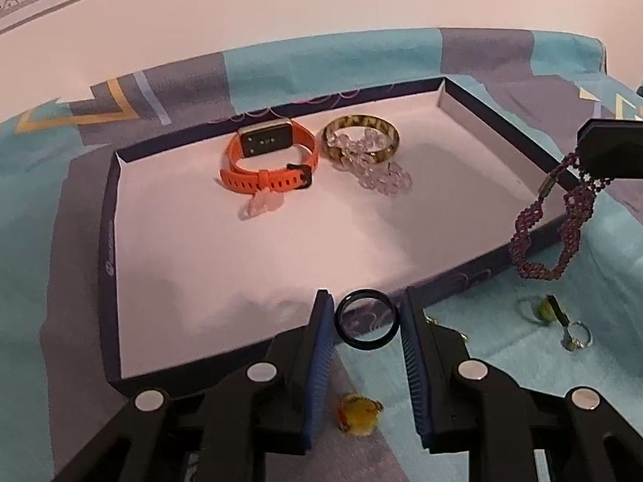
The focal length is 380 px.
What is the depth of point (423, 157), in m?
0.289
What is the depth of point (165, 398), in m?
0.065
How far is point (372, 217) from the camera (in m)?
0.239
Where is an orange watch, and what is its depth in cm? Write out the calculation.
Position in the image: (257, 140)
Endpoints: (227, 159), (317, 153)
Size in pixels = √((317 − 227)² + (159 − 153)²) = 90 px
Physical size ≈ 6.9 cm
Distance = focal length × physical size / size in pixels = 380 × 6.9 / 90 = 29.1 cm
